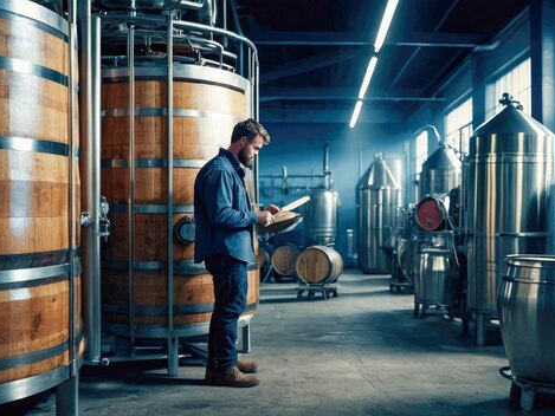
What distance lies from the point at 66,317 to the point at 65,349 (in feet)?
0.55

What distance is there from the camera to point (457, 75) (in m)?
14.2

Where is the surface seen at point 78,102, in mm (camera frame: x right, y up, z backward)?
(-1115, 594, -3349)

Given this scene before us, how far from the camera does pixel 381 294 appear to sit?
11174 mm

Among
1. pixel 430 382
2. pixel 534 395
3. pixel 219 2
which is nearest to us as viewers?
pixel 534 395

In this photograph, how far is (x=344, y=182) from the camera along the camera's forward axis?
19.6 m

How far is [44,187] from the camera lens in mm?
2931

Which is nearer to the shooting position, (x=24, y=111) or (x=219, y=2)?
(x=24, y=111)

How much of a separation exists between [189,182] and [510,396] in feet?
9.40

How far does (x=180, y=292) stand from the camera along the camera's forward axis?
15.6ft

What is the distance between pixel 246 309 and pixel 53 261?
2.50 m

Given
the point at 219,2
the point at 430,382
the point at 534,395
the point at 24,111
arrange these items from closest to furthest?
1. the point at 24,111
2. the point at 534,395
3. the point at 430,382
4. the point at 219,2

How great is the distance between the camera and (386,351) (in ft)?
19.9

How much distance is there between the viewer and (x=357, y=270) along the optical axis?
17438 mm

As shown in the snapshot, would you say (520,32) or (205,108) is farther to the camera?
(520,32)

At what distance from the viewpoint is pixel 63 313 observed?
121 inches

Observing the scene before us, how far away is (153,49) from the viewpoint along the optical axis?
618 cm

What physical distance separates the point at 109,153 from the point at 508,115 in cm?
415

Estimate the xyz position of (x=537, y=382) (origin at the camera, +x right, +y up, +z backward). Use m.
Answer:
(1.75, -1.17, -4.06)

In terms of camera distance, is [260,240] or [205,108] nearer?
[205,108]

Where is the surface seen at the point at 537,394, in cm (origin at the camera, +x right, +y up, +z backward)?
(186, -134, -432)

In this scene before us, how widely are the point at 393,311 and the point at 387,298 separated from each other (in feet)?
5.44

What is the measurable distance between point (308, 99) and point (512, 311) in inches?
543
